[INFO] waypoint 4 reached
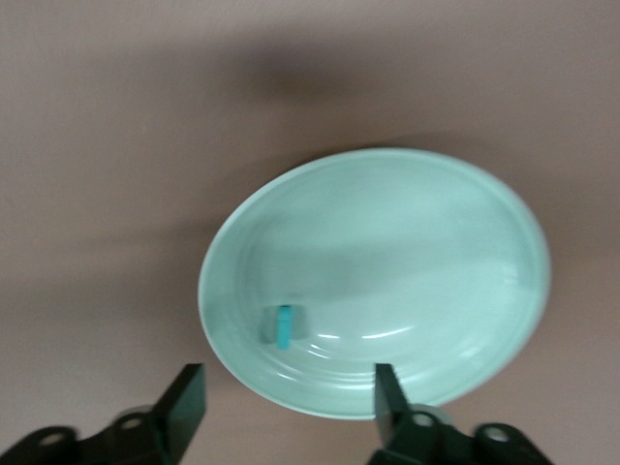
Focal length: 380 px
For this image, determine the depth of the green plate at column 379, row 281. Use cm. roughly 23.5cm
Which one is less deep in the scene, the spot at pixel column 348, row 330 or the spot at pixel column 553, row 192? the spot at pixel column 553, row 192
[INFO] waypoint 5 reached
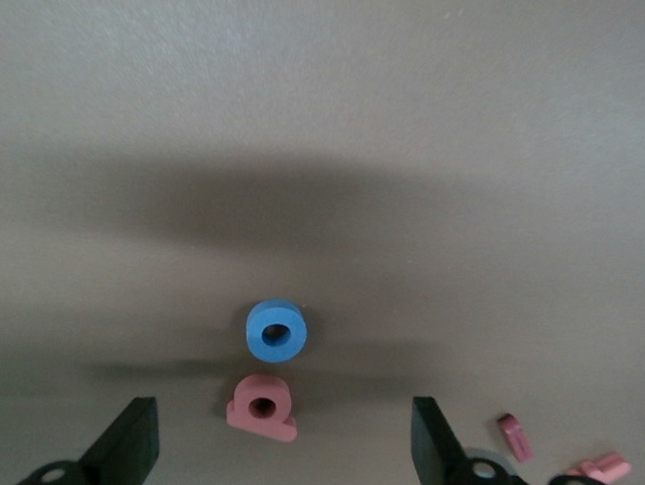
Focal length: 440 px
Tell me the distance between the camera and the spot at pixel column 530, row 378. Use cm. roughly 22.1cm
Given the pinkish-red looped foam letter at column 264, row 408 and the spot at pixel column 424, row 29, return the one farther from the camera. the pinkish-red looped foam letter at column 264, row 408
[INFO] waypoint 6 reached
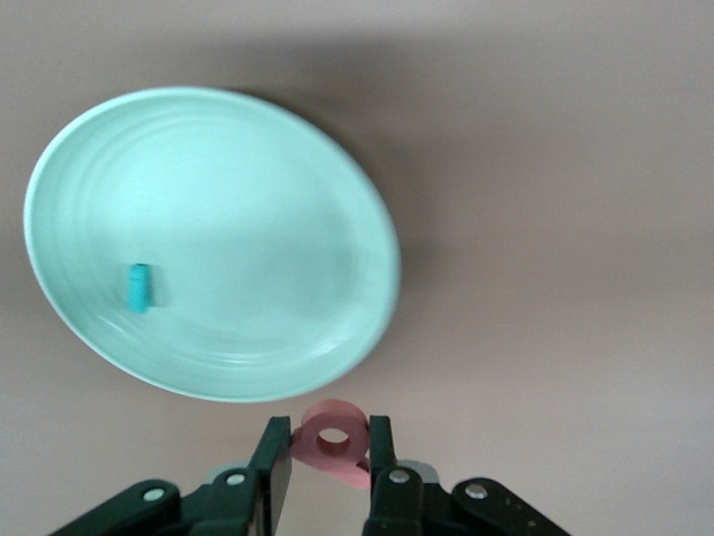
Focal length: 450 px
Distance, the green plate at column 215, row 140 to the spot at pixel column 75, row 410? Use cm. roughly 25.3cm
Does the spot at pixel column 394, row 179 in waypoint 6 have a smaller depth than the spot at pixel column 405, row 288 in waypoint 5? no
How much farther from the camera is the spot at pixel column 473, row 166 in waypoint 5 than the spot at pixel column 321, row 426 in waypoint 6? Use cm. 3.0cm
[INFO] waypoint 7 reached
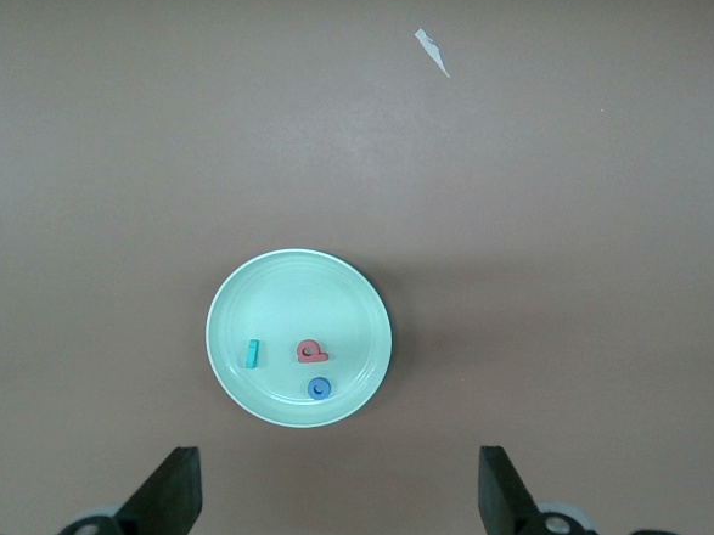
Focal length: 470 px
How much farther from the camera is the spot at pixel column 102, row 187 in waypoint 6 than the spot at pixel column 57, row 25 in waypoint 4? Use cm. 6.9cm
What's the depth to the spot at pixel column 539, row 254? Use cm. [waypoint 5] roughly 20.1cm
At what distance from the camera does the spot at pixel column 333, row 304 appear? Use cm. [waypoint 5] roughly 18.8cm
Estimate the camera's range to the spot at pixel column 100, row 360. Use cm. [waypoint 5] roughly 17.4cm
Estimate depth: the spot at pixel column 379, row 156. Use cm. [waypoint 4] roughly 17.8cm
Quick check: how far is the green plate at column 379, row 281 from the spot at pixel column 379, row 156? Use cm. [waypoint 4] roughly 8.8cm
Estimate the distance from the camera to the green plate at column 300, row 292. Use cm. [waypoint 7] roughly 51.5cm
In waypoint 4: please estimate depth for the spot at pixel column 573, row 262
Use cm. roughly 23.6cm
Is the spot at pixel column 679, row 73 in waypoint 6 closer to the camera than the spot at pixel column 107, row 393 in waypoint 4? yes
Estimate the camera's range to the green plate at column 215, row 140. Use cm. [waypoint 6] roughly 22.8cm
